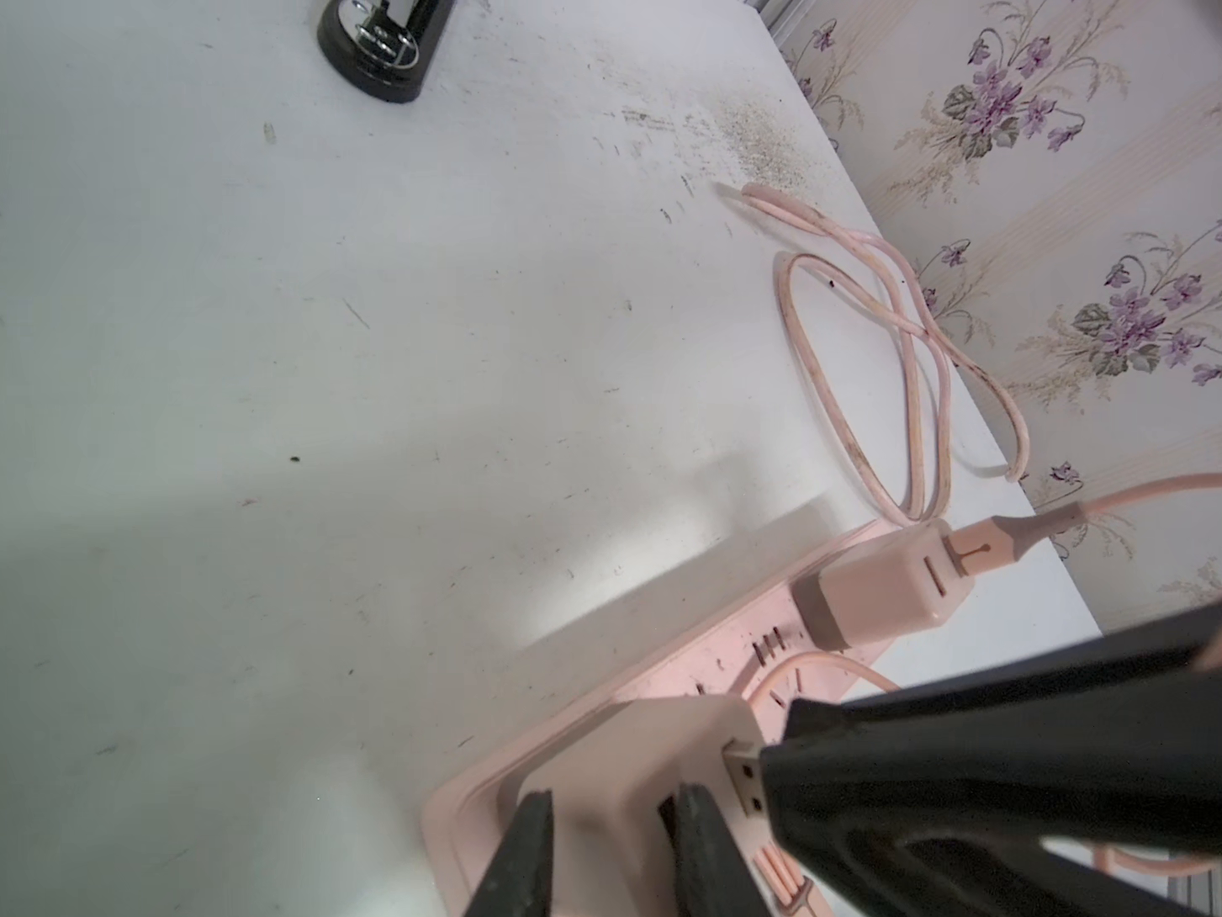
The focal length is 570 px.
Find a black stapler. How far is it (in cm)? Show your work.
Position in the image: (383, 45)
Endpoints: (322, 52), (435, 52)
Size in the image = 435 - 322 = 113 px
Actual size ≈ 4.3 cm
Distance from the camera = focal length * actual size / size in the image = 570 * 4.3 / 113 = 21.7 cm
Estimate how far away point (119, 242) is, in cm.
14.4
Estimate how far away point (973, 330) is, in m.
0.541
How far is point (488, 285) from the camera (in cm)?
21.1
